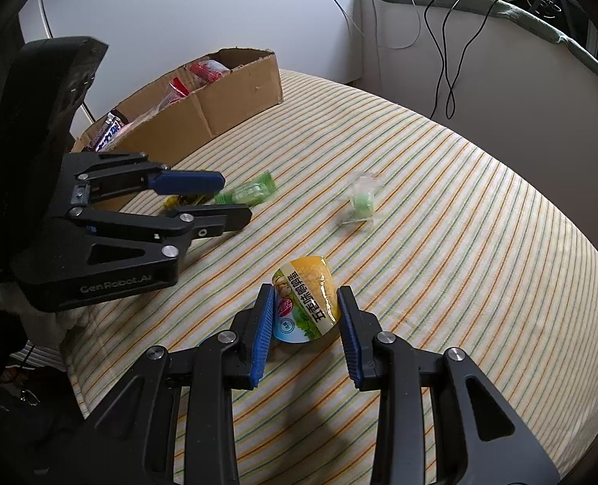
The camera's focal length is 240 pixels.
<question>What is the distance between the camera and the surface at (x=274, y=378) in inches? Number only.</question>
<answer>4.2</answer>
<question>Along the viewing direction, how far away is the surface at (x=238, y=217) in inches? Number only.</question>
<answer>5.8</answer>
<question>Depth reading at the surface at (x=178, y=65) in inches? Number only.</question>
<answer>10.3</answer>
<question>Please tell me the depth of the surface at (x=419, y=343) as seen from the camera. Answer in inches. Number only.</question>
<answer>4.2</answer>
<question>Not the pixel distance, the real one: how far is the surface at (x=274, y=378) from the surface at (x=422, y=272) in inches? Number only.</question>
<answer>4.0</answer>
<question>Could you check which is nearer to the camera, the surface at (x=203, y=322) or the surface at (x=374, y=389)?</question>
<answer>surface at (x=374, y=389)</answer>
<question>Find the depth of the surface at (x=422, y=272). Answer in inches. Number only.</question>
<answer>4.9</answer>
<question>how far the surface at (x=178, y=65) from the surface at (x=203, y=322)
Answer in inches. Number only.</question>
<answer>14.9</answer>
